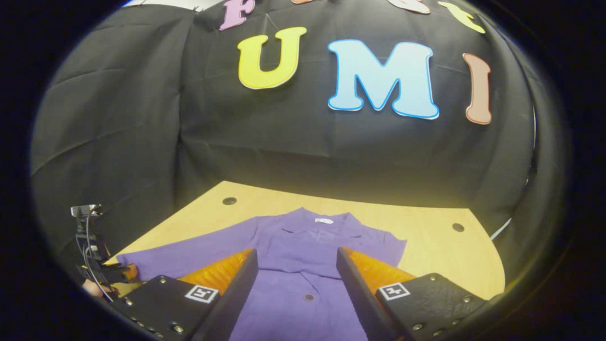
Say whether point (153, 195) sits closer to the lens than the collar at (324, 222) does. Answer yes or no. No.
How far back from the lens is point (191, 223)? 46.8cm.
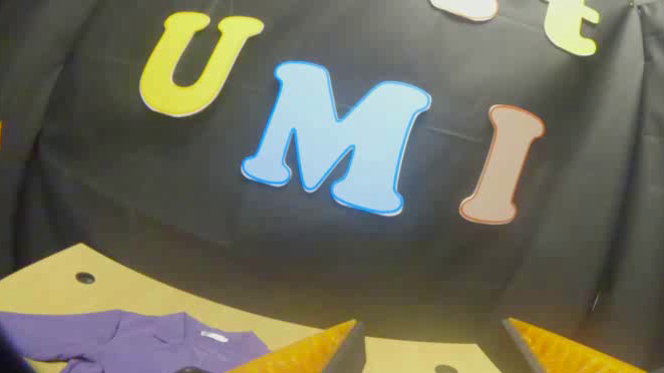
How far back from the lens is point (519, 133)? 62.5cm.
